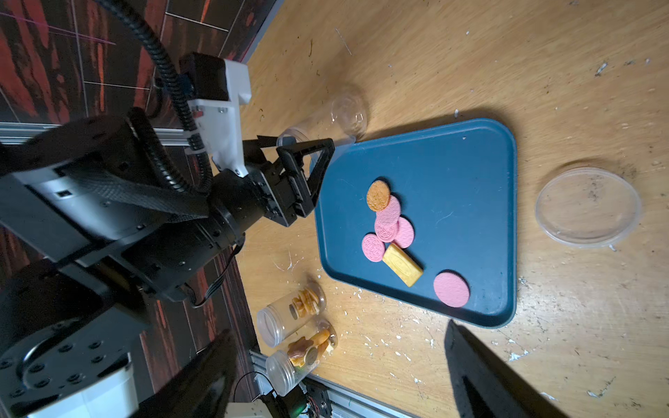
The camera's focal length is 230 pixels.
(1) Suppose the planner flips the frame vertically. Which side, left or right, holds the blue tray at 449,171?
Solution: right
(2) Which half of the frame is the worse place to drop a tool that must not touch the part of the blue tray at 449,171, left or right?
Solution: right
